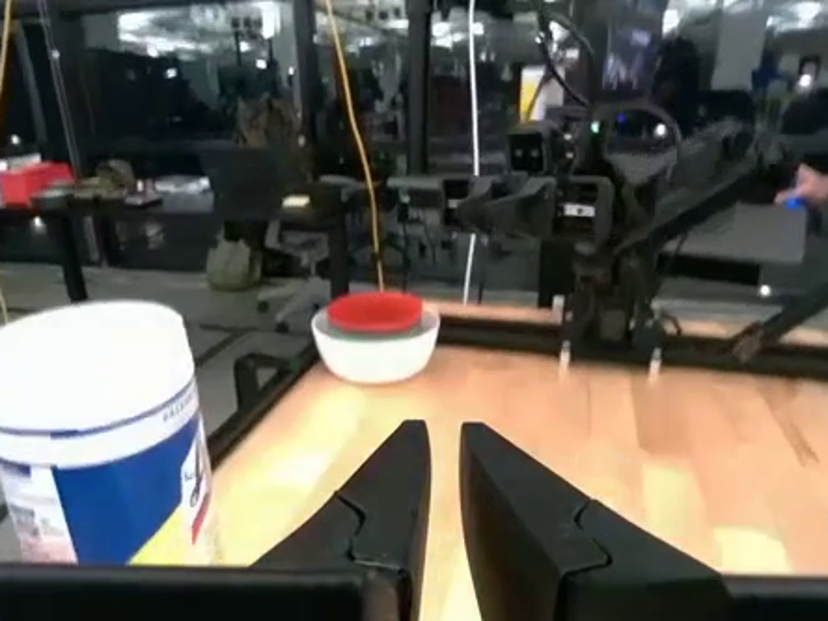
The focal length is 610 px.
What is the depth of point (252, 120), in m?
3.107
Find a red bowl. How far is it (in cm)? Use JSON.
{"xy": [372, 310], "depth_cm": 76.8}
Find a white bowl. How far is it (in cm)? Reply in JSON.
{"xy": [368, 360], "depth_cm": 70.4}
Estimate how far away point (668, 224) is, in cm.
73.4
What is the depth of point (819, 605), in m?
0.035
